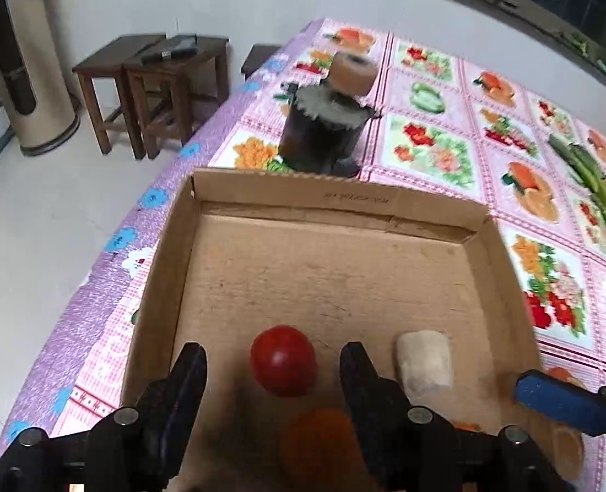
Q: Under 57 cm from the camera, the surface at <375, 3>?
A: no
Q: What distance is the surface at <391, 408> from the camera at?
A: 8.2 cm or so.
Q: Determine whether the surface at <9, 117> is positioned at a distance of less than 60 cm from the camera.
A: no
Q: Does the surface at <476, 438> or the surface at <84, 112> sit farther from the camera?
A: The surface at <84, 112> sits farther back.
Q: Any idea how far the surface at <375, 3> is from the surface at <391, 408>?
A: Around 130.1 cm, point to point.
Q: Tell me the distance from the viewpoint to the surface at <406, 461>.
A: Roughly 6.6 cm from the viewpoint.
